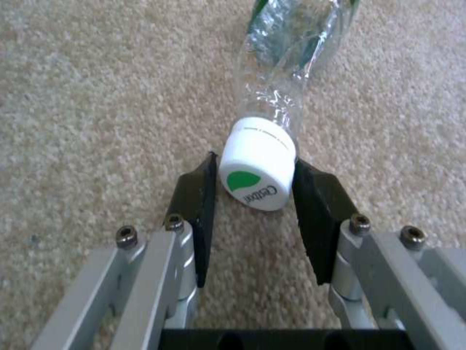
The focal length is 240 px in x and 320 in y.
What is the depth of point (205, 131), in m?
0.134
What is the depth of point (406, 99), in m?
0.182
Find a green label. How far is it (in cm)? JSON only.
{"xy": [238, 179], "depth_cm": 10.3}
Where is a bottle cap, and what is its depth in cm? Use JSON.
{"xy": [256, 170], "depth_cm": 9.6}
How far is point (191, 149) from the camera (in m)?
0.127
